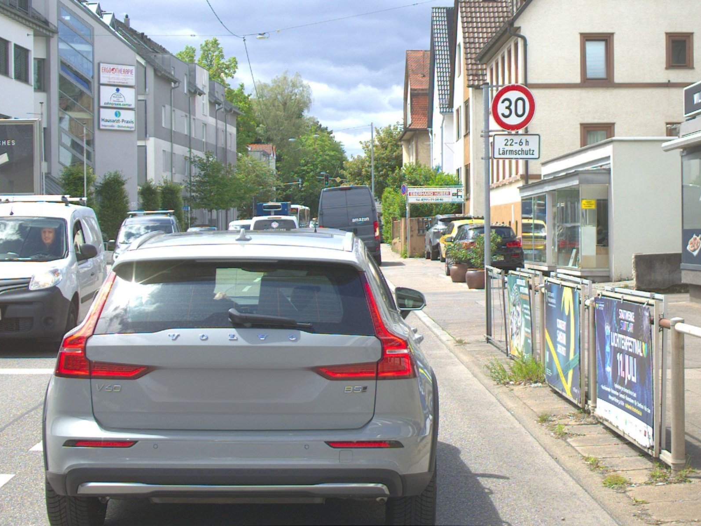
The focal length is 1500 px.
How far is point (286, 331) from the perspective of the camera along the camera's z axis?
781cm

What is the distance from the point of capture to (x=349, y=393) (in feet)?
20.5

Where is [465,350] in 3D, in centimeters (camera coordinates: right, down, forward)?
(139, 105, 1820)

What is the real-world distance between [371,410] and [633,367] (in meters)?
4.03

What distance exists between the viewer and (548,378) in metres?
13.7

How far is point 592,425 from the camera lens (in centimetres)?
1102

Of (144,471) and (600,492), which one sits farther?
(600,492)

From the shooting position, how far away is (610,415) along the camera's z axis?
35.0 ft

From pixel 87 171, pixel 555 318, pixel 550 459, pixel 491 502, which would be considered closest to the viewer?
pixel 491 502

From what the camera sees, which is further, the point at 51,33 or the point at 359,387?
the point at 51,33

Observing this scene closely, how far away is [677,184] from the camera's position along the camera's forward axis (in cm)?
3252

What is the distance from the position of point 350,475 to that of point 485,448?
14.1ft

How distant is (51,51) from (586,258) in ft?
134

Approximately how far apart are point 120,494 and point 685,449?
15.9ft

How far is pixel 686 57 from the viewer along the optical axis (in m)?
47.9

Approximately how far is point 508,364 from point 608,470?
7.10 m

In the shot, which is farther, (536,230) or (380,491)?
(536,230)

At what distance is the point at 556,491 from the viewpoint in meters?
8.75

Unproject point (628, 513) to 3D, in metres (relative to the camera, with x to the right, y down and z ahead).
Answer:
(1.46, 1.31, 7.87)

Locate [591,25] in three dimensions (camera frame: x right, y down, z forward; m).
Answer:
(7.68, -7.52, 47.76)

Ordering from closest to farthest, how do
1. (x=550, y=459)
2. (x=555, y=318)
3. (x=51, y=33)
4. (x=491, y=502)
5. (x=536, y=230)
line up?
1. (x=491, y=502)
2. (x=550, y=459)
3. (x=555, y=318)
4. (x=536, y=230)
5. (x=51, y=33)

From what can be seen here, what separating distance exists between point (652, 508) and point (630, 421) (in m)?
2.02

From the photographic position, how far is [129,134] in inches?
2861
